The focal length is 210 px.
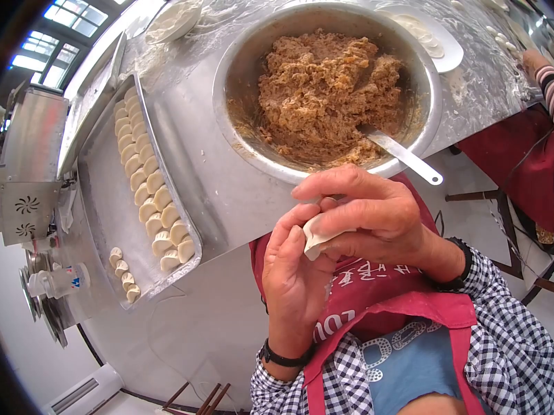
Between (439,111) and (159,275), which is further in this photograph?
(159,275)

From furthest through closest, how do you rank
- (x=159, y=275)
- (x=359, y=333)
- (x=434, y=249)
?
(x=159, y=275)
(x=359, y=333)
(x=434, y=249)

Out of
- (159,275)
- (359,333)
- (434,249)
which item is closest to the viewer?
(434,249)

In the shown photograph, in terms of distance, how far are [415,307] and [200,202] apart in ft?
1.118

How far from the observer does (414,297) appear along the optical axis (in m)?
0.159

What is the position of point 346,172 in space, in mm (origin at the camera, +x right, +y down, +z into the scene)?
(50, -26, 149)

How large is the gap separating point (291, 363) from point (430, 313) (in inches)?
7.13

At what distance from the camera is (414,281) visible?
0.229 metres

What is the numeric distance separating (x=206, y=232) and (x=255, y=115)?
20.4cm

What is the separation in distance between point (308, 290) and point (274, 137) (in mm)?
209

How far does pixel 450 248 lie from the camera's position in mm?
175

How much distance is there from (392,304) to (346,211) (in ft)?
0.337

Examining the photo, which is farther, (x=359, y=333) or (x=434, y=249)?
(x=359, y=333)

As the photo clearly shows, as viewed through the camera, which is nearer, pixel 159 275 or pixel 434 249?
pixel 434 249

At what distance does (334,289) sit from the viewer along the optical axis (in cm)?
27.6

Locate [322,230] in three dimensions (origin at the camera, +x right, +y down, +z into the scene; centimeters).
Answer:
(3.4, 1.7, 15.4)

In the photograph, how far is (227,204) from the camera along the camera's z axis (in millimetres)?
329

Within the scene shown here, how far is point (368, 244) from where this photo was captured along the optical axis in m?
0.155

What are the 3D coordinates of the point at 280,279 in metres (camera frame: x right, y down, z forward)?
(0.002, 0.061, 0.173)

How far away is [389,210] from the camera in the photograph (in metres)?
0.133

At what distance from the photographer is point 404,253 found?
5.87 inches

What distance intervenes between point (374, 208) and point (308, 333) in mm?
156

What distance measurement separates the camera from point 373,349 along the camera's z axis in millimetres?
185
